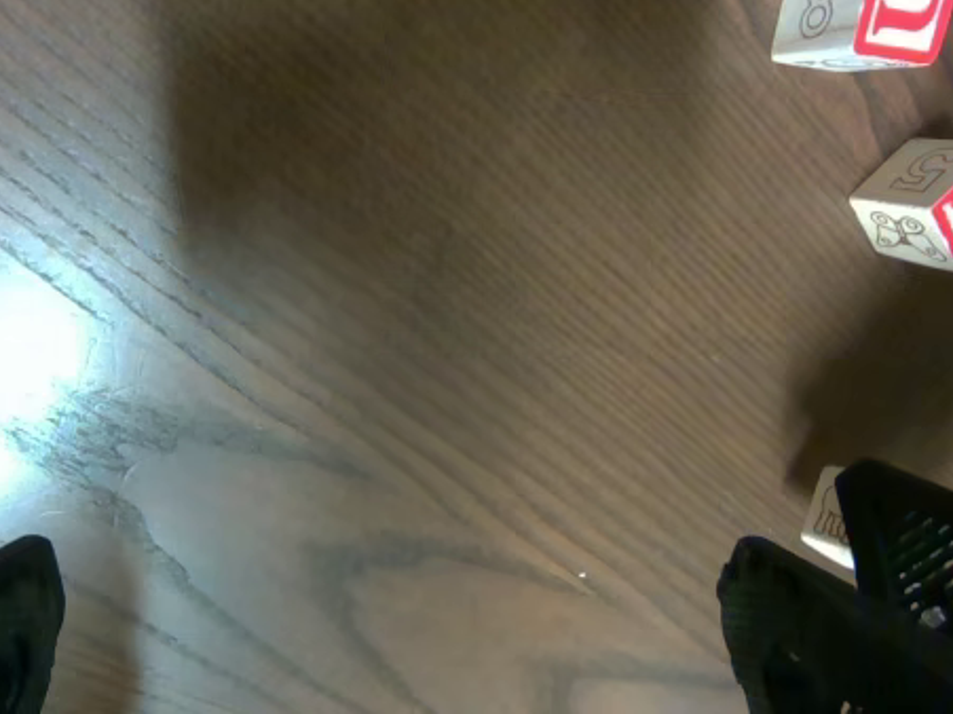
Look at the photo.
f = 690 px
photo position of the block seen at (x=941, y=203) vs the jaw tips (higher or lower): higher
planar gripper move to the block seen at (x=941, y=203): right: 173 mm / up: 16 mm
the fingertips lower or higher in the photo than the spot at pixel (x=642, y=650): higher
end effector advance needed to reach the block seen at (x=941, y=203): 137 mm
